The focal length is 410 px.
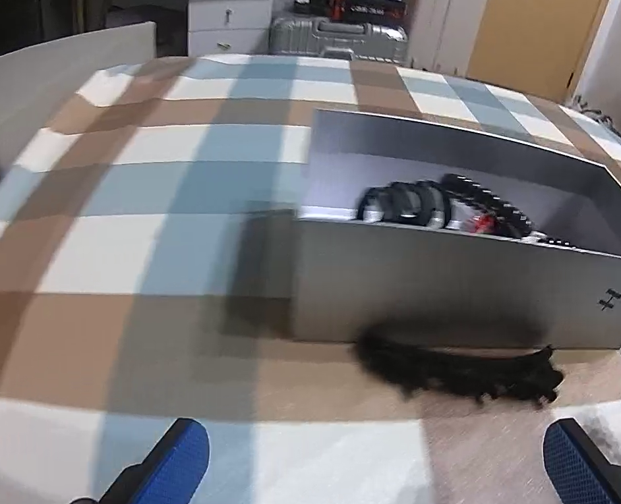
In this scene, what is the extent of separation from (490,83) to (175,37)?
1.666 m

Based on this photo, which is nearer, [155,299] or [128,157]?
[155,299]

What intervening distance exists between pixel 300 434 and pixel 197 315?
0.237 feet

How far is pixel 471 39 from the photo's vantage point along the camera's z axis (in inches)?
55.74

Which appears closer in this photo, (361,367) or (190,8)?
(361,367)

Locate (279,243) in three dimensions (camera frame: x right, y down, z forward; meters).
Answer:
(-0.017, -0.005, 0.216)

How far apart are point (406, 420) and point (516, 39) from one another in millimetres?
2345

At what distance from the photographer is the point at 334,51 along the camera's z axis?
1.289 metres

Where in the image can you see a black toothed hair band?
(458, 365)

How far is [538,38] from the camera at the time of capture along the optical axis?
5.854ft

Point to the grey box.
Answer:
(481,289)

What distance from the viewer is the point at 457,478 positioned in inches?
4.91

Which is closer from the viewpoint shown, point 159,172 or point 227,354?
point 227,354

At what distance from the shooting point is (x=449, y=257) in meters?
0.135

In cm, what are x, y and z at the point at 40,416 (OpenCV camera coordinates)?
(-11.7, 6.1, 13.2)

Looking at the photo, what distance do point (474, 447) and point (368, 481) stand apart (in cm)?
4.5

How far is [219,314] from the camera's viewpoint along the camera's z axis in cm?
17.8

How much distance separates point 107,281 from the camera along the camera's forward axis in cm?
18.9

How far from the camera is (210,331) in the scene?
6.72 inches
